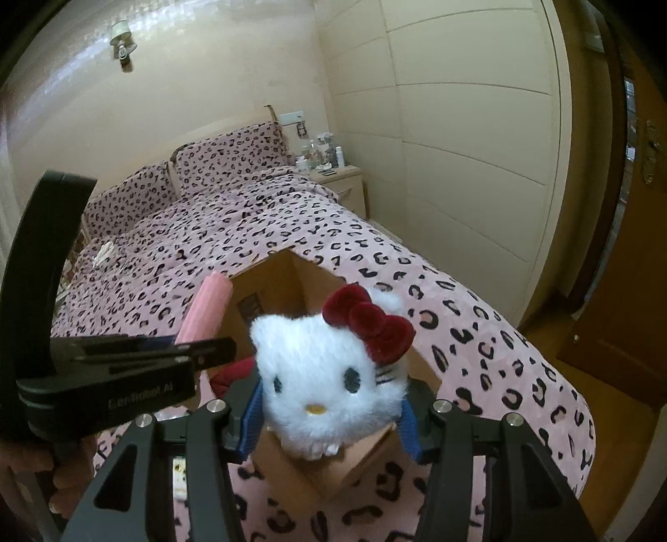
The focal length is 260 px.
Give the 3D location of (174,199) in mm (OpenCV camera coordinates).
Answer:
(-1014, -582, 1401)

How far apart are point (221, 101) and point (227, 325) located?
5.662 ft

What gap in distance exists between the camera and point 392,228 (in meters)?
1.569

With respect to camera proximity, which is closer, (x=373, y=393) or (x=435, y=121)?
(x=373, y=393)

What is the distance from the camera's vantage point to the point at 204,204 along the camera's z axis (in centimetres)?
117.8

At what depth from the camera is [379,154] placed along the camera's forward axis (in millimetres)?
1319

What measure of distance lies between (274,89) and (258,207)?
3.809 feet

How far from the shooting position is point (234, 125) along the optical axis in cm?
139.9

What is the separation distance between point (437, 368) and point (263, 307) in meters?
0.254

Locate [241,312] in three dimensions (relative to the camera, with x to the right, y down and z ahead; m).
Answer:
(-0.105, 0.029, 0.298)

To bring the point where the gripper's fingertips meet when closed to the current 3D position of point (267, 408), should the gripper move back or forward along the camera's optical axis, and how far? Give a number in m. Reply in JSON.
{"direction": "back", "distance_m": 0.037}

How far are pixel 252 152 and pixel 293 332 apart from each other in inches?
65.24

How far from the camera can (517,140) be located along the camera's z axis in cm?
52.9

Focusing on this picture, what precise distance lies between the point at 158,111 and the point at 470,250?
2023 mm

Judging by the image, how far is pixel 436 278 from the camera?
18.36 inches

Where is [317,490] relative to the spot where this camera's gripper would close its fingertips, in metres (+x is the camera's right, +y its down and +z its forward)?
(-0.013, 0.199, 0.101)

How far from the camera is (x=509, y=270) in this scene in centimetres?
80.7

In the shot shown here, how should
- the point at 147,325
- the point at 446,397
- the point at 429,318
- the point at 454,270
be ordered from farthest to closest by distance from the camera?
the point at 454,270 → the point at 147,325 → the point at 429,318 → the point at 446,397

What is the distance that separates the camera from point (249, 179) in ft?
4.274

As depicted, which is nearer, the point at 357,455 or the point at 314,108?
the point at 357,455

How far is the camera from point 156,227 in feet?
3.550

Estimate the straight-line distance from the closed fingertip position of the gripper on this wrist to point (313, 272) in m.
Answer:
0.165

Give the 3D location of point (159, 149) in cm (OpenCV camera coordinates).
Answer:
(-112.4, -92.6, 125.2)

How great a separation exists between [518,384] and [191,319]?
0.415 m

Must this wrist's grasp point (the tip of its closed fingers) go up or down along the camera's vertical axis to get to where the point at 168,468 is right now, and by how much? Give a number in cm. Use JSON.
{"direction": "down", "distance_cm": 2.4}

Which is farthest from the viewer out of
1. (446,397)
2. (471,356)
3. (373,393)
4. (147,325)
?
(147,325)

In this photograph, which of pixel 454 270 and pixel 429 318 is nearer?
pixel 429 318
